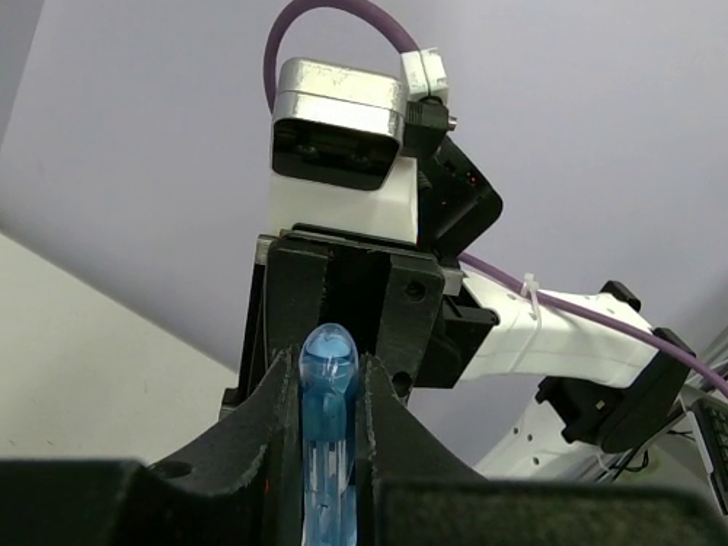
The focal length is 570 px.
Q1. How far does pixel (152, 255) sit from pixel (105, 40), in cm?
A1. Roughly 30.4 cm in a straight line.

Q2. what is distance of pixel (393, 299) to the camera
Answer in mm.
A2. It's roughly 206 mm from the lens.

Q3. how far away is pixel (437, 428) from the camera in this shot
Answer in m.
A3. That's 0.918 m.

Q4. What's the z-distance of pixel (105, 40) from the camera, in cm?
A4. Its depth is about 76.1 cm.

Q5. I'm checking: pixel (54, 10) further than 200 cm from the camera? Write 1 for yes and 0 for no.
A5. 0

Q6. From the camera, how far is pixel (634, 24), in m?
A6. 0.664 m, roughly.

